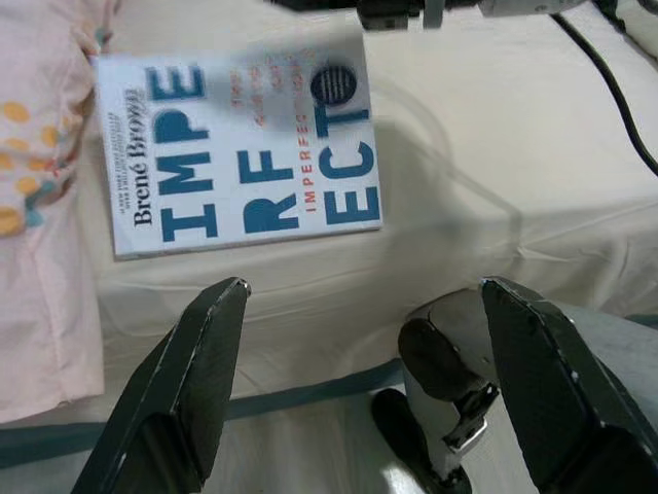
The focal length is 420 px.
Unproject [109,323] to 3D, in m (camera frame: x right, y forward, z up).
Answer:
(-0.166, 0.309, -0.061)

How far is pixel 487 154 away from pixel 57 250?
363 mm

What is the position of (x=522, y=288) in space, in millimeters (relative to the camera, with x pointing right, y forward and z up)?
(44, 97, -11)

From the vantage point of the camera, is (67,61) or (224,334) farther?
(67,61)

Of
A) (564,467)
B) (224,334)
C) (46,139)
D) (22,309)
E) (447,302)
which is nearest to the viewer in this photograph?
(564,467)

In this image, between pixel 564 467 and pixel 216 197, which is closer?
pixel 564 467

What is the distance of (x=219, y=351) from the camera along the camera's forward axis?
0.089 meters

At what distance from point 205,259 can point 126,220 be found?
0.068 meters

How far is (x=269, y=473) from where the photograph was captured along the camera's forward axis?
62.0 centimetres

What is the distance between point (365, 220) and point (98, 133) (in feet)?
0.793

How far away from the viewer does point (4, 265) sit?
24.6 centimetres

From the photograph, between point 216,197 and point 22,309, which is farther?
point 216,197

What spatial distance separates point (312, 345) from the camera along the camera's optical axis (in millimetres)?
392

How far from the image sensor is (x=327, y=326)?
1.214ft

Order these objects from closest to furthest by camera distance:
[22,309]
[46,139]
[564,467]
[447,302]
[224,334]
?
[564,467] < [224,334] < [22,309] < [46,139] < [447,302]

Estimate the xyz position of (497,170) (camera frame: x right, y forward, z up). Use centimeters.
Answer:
(15.1, 38.3, 6.6)

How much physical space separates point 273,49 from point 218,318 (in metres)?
0.309

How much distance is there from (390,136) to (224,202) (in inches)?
6.83

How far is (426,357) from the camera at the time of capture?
390 millimetres

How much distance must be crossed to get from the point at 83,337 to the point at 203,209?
0.394 ft

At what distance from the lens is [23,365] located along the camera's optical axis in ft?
0.769

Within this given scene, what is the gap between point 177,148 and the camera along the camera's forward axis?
1.084 ft

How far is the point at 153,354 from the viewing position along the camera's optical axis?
0.257 feet
